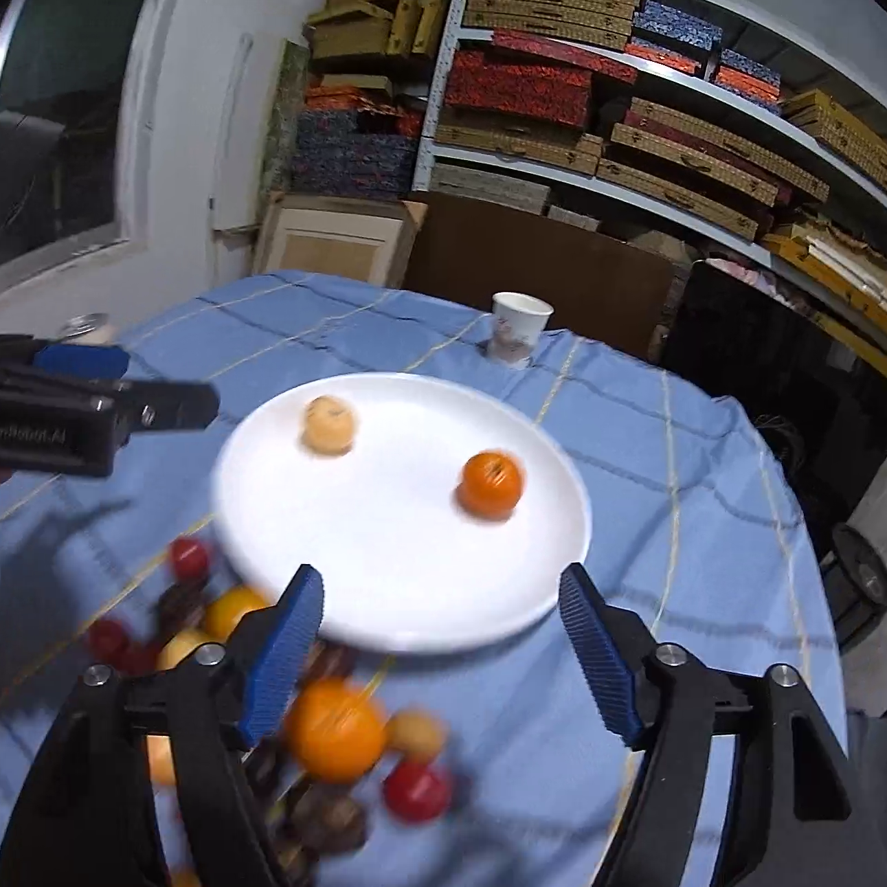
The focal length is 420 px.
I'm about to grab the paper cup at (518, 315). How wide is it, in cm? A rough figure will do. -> Maybe 6cm.
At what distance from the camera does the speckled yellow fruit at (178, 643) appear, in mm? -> Its depth is about 158mm.
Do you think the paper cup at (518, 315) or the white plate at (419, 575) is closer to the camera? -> That would be the white plate.
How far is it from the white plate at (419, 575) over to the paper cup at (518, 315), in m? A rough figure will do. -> That's roughly 0.34m.
